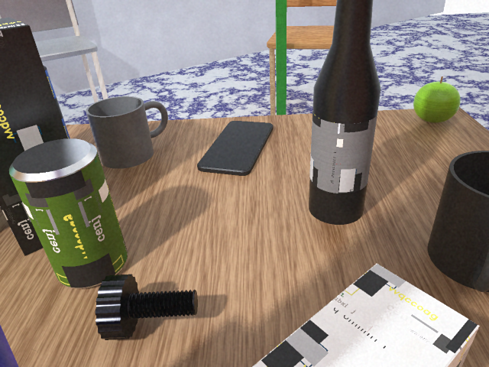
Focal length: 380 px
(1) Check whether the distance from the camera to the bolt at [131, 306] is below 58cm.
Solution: yes
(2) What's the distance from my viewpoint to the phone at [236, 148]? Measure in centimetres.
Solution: 54.1cm
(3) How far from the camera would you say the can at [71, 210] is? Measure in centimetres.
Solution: 29.8cm
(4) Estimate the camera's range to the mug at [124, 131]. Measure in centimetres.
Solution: 50.1cm
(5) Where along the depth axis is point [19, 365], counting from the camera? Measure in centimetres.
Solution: 28.5cm
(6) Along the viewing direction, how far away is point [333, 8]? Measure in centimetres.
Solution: 378.8cm
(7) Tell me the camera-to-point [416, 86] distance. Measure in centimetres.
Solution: 256.9cm
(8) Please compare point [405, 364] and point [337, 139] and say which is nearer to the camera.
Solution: point [405, 364]
